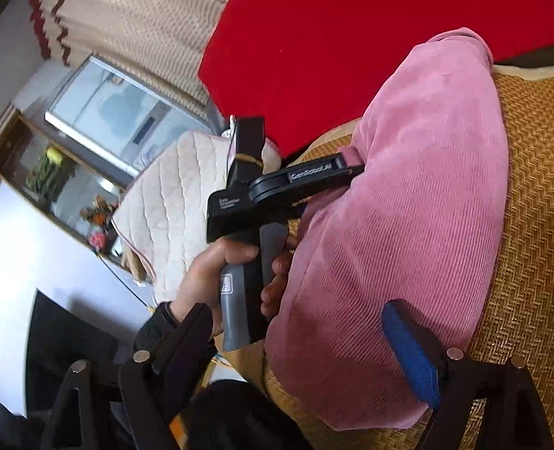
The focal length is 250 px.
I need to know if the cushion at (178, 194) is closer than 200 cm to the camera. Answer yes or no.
Yes.
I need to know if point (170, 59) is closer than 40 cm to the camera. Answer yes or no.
No.
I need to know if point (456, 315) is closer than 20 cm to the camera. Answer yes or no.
Yes.
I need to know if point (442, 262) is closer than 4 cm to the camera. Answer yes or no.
No.
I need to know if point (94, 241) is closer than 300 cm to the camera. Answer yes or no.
Yes.
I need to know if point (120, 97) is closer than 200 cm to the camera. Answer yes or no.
Yes.
